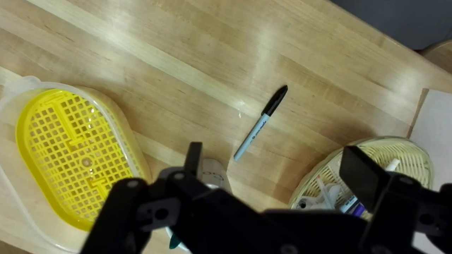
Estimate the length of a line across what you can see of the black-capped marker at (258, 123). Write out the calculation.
True span ≈ 14.1 cm
Opposite edges: (234, 159), (286, 85)
Apparent span = sqrt((286 - 234)^2 + (159 - 85)^2) = 90 px
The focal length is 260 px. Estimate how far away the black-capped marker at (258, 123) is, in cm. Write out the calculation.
Distance = focal length * true span / apparent span = 260 * 14.1 / 90 = 40.7 cm
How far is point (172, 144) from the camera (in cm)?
41.3
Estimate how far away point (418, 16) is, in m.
1.354
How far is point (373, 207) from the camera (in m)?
0.129
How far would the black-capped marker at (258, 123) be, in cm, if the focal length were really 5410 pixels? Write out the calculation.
Distance = focal length * true span / apparent span = 5410 * 14.1 / 90 = 847.6 cm
